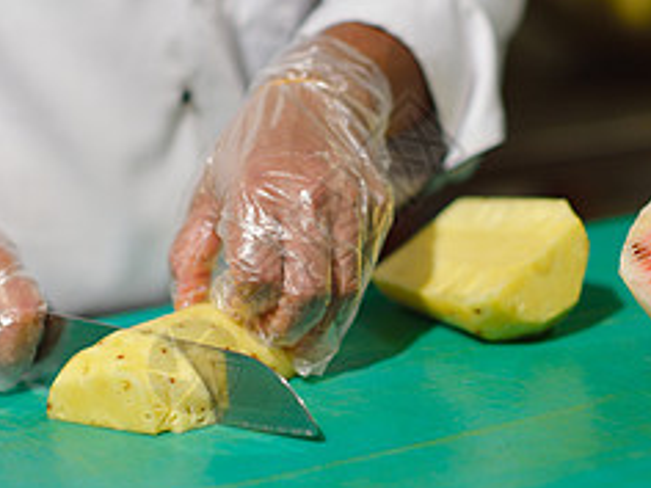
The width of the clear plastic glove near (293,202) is 4.3 in.
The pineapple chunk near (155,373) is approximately 2.4 in in width.
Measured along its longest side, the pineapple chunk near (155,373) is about 5.1 in.
